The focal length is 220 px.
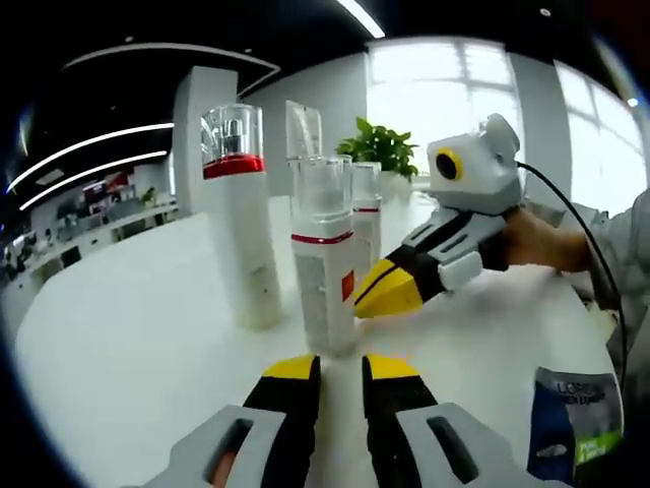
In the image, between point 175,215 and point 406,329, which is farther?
point 175,215

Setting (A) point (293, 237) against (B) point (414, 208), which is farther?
(B) point (414, 208)

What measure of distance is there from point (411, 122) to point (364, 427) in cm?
247.5

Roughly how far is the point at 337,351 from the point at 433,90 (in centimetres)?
254.4

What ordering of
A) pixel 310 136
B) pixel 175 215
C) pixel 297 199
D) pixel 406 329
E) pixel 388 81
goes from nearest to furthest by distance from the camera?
pixel 297 199
pixel 406 329
pixel 310 136
pixel 388 81
pixel 175 215

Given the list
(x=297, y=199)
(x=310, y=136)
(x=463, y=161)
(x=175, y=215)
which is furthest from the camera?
(x=175, y=215)

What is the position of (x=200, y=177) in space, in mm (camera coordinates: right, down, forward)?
(-1641, -959, 2114)

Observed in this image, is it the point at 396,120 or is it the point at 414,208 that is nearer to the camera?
the point at 414,208

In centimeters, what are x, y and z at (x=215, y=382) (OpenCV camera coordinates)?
(-7.9, 8.3, 10.8)

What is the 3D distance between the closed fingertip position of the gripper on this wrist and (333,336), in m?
0.006

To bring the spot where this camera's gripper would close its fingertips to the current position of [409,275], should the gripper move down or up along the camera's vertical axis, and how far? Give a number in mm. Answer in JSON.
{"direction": "up", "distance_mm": 38}

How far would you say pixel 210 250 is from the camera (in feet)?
1.16

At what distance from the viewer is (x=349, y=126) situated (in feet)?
7.22

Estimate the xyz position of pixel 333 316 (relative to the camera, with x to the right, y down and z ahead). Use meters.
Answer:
(-0.001, 0.036, 0.124)

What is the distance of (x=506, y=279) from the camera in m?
0.22

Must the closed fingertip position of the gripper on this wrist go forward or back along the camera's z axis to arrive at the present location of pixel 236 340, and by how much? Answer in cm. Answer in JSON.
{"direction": "forward", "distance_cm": 2.5}

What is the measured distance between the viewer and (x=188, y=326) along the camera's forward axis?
0.16m

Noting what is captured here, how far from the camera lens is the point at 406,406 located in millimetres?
64

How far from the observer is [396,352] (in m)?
0.14

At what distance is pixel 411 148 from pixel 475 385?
1008 millimetres

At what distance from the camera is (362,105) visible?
6.645ft

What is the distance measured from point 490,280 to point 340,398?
0.23m

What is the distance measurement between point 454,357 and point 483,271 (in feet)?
0.57

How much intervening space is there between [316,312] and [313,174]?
0.08 meters

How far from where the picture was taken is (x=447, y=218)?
173 millimetres

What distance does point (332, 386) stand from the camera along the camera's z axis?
11.3 cm

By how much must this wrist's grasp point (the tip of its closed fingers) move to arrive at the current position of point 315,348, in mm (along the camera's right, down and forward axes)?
(-11, 12, 14)
